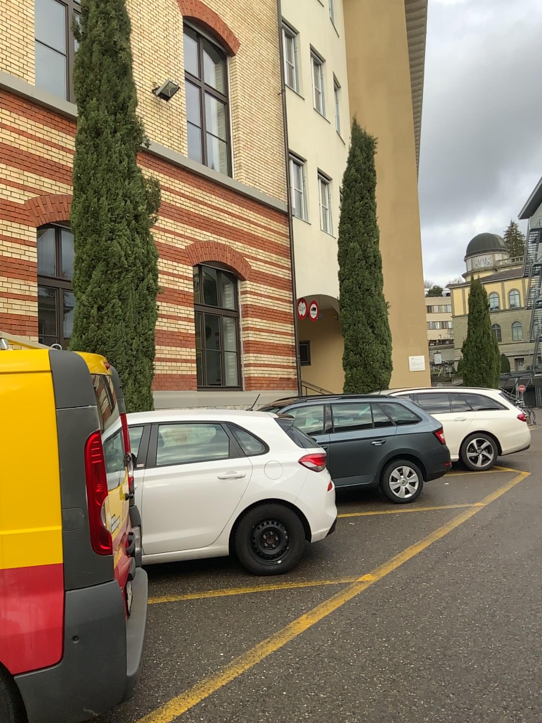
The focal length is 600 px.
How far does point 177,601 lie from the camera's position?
15.4 ft

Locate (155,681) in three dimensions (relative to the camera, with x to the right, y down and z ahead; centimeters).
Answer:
(-63, 180, 330)

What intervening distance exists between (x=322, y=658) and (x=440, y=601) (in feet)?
3.92

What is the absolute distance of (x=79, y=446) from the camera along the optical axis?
2635 millimetres

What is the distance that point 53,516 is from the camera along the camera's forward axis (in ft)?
8.40

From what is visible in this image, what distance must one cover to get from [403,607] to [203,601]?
1518 mm

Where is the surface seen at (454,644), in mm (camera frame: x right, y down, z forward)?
(1131, 1777, 3680)

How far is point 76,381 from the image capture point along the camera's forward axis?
266 cm

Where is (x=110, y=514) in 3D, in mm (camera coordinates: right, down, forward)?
(-739, 741, 2779)

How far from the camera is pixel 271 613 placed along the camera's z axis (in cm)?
432

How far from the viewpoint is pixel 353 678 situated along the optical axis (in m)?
3.32

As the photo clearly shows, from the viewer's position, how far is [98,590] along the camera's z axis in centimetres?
260

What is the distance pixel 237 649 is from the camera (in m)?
3.69

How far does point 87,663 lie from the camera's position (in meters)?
2.55
